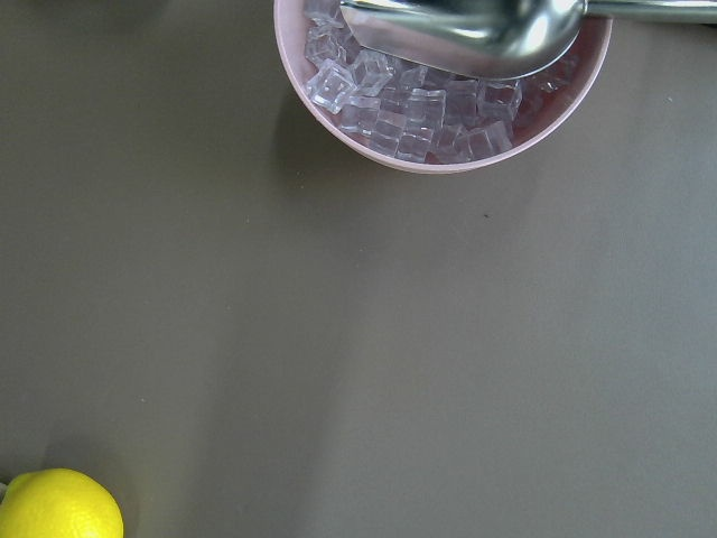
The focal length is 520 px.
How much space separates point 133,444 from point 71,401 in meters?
0.059

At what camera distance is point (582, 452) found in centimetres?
36.9

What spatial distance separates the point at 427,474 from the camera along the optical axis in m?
0.374

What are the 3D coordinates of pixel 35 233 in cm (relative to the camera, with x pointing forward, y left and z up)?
(40.4, 25.4, 2.6)

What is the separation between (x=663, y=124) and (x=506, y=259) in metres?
0.155

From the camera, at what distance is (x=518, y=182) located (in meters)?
0.388

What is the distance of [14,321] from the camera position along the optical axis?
400 millimetres

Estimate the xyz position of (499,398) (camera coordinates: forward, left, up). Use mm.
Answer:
(376, -101, -95)

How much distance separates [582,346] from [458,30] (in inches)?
9.17

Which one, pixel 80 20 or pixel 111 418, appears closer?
pixel 111 418

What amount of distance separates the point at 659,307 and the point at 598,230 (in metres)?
0.070

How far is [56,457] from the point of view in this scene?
0.389 m

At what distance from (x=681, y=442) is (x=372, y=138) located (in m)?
0.305

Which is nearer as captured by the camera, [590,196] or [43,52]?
[590,196]

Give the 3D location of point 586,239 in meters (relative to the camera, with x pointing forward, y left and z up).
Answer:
(0.381, -0.167, 0.021)

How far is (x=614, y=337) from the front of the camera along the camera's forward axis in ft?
1.229

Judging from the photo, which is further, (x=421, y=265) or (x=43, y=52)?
(x=43, y=52)

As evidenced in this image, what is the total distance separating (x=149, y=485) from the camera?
38.4 cm

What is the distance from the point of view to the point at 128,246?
0.399 metres

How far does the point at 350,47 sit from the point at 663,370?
314mm

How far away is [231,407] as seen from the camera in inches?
15.18
